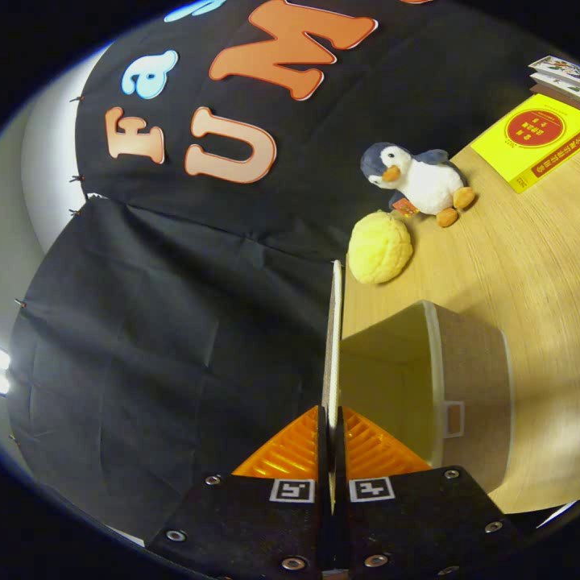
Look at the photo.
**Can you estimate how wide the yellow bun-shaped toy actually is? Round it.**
Around 14 centimeters, I'd say.

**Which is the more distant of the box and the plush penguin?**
That would be the plush penguin.

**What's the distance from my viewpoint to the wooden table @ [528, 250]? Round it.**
Looks like 30 centimeters.

